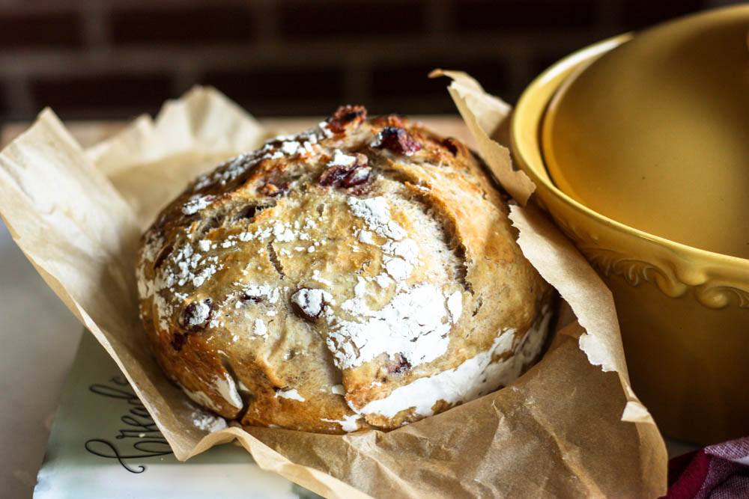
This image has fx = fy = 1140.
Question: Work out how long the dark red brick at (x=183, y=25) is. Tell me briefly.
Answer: Probably 0.6ft.

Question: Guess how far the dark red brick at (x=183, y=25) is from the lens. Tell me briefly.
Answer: 5.2ft or so.

